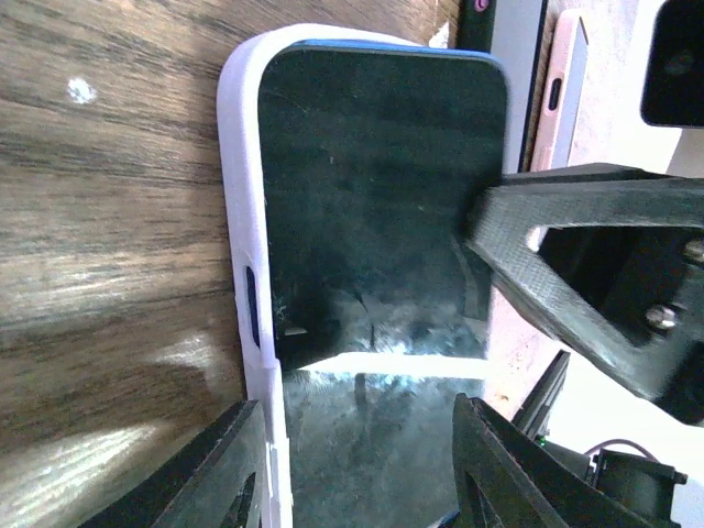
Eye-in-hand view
1. So which is further, the point at (x=105, y=479) or the point at (x=440, y=354)?
The point at (x=440, y=354).
2. distance from camera to the point at (x=289, y=135)? [inches] No need to be exact.
3 inches.
3. Taking depth into account, what's the distance between the point at (x=289, y=135) and the point at (x=20, y=465)? [inches] No need to be exact.
3 inches.
4. So how far away from us is the point at (x=152, y=55) in this picture? [inches] No need to be exact.
3 inches.
5. Camera-to-point at (x=493, y=135) range? [inches] No need to be exact.
4 inches.
